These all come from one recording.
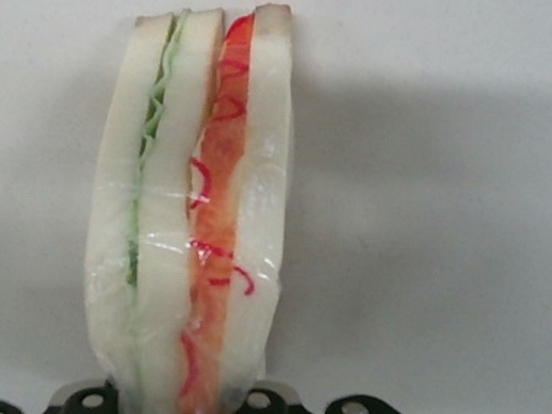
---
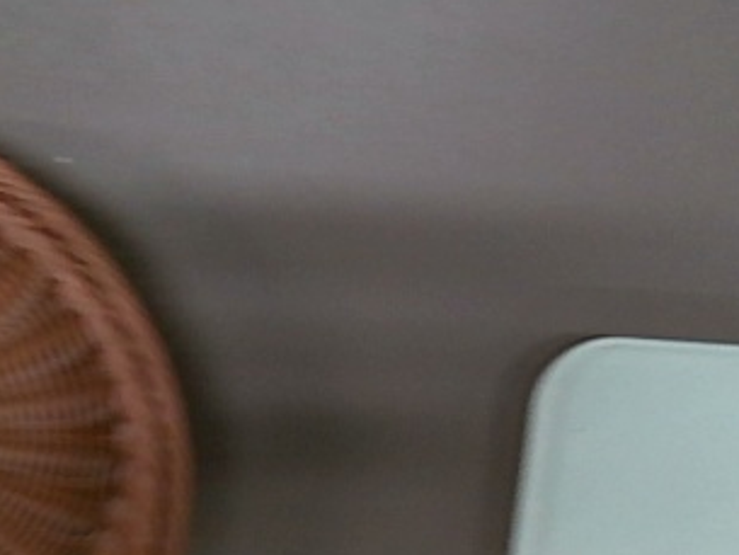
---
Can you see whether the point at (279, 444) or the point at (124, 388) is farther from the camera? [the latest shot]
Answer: I think the point at (279, 444).
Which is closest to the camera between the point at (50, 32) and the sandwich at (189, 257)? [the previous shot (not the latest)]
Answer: Looks like the sandwich at (189, 257).
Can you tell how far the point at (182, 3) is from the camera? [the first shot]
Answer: The point at (182, 3) sits about 7 in away.
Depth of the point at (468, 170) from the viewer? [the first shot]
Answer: I'd say 8 in.
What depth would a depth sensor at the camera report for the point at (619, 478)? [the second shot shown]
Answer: It's 18 in away.
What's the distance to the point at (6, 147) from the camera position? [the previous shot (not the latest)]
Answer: Around 7 in.
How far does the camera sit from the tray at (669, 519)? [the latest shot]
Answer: The depth is 18 in.
